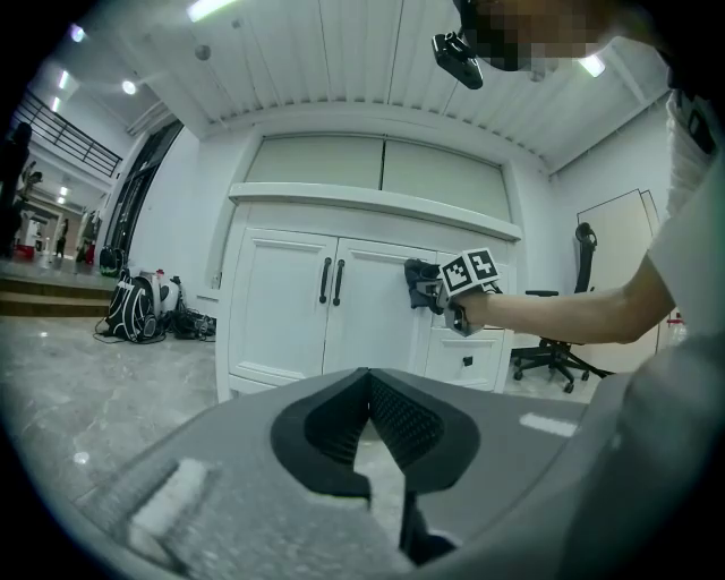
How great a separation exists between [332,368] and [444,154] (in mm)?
2532

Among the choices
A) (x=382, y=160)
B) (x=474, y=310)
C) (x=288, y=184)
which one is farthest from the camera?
(x=382, y=160)

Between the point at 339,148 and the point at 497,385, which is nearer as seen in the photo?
the point at 497,385

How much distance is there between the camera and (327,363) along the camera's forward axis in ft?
1.39

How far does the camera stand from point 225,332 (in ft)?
1.33

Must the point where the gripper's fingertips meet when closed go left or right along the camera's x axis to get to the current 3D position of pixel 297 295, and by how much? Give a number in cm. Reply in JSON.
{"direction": "left", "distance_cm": 18.0}

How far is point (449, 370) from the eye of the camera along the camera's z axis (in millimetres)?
441

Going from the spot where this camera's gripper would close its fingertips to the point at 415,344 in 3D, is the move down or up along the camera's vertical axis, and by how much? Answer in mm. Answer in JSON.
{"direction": "down", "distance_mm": 110}

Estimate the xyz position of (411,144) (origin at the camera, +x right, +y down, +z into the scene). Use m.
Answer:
(0.612, -1.759, 1.719)

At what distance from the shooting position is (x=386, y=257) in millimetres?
455

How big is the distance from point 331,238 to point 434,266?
28.2 cm

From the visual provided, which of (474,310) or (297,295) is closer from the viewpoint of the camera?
(474,310)

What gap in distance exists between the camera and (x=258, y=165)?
1.68 metres

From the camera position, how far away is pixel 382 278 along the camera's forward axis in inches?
17.85

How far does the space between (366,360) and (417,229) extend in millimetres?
396

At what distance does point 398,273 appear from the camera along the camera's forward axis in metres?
0.46

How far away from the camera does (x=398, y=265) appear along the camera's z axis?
459mm

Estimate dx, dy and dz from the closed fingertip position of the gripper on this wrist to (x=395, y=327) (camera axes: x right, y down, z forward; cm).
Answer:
(8.2, 6.0, 33.5)

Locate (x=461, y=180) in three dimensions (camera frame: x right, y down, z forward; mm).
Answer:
(1182, -1254, 1678)

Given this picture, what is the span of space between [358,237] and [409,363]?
375 mm

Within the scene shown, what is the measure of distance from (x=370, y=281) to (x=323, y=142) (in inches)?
87.55

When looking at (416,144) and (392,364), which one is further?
(416,144)

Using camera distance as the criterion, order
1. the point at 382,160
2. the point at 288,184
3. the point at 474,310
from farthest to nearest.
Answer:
1. the point at 382,160
2. the point at 288,184
3. the point at 474,310

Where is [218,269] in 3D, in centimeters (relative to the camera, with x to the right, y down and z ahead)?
(-157.0, -18.0, 152.6)

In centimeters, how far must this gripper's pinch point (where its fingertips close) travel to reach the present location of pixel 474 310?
26.2

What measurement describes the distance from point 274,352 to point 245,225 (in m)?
0.38

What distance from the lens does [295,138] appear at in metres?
1.72
